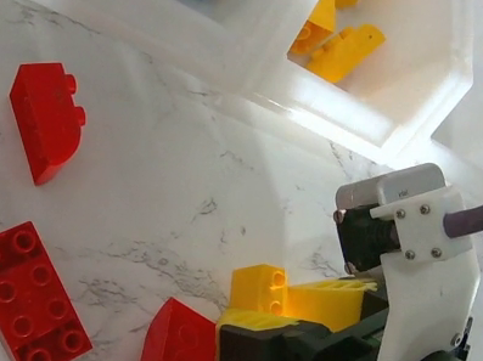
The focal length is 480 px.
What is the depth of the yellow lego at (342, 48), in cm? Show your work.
True size ≈ 2.4 cm
Endpoints: (333, 38), (358, 65)
Size in pixels = √((358 - 333)² + (65 - 38)²) = 37 px
Depth = focal length · true size / size in pixels = 480 · 2.4 / 37 = 31.1 cm
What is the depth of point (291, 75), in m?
0.27
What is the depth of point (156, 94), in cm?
27.5
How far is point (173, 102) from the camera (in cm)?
27.9
